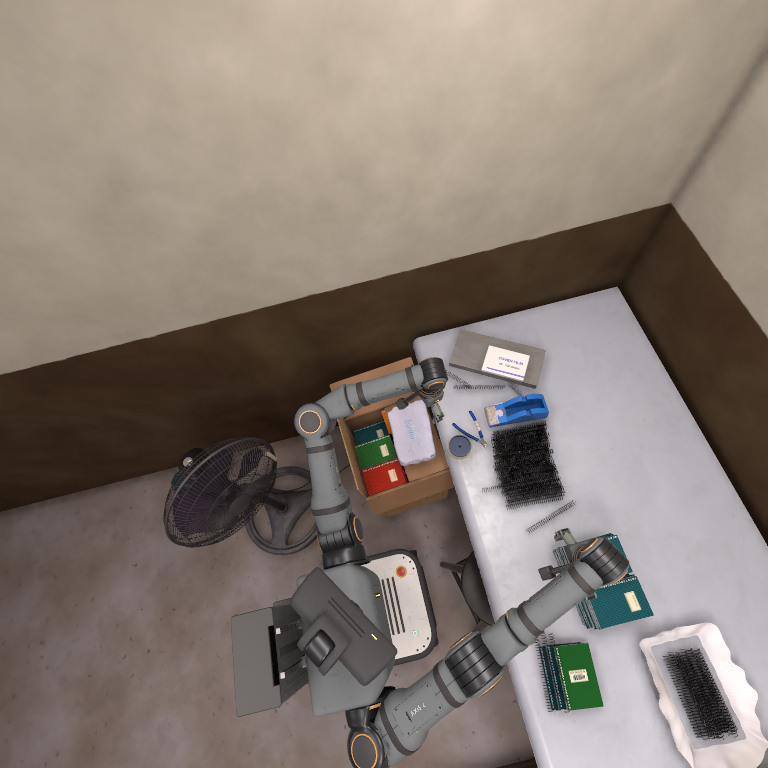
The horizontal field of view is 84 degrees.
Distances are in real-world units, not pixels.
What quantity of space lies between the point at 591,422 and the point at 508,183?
835 mm

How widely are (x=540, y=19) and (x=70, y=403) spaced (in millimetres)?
1793

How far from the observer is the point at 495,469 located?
4.522ft

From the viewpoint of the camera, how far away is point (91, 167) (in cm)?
82.9

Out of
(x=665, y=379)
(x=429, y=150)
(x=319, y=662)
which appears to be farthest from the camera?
(x=665, y=379)

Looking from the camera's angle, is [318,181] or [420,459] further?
[420,459]

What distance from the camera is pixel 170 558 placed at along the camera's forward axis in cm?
216.8

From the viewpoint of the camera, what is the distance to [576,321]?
5.293ft

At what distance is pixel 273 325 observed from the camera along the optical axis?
1.411 meters

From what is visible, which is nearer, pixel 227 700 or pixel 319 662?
pixel 319 662

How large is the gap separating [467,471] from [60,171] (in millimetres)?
1301

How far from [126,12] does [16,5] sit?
14.2 cm

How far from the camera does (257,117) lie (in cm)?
81.5

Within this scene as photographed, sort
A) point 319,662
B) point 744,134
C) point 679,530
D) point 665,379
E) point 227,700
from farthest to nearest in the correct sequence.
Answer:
point 227,700
point 665,379
point 679,530
point 744,134
point 319,662

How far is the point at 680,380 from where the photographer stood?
1466 mm

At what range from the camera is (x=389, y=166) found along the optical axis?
3.198 feet

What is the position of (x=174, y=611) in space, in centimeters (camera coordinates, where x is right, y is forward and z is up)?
(-101.8, 206.3, -110.6)

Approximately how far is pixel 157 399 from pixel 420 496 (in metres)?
1.104

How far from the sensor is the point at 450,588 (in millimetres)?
1970

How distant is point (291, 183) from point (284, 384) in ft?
3.197

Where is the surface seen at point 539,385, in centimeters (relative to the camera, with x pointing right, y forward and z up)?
(55.9, 152.5, -0.5)

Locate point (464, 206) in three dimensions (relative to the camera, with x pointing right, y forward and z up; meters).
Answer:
(0.215, 1.134, 0.474)

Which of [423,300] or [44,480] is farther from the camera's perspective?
[44,480]
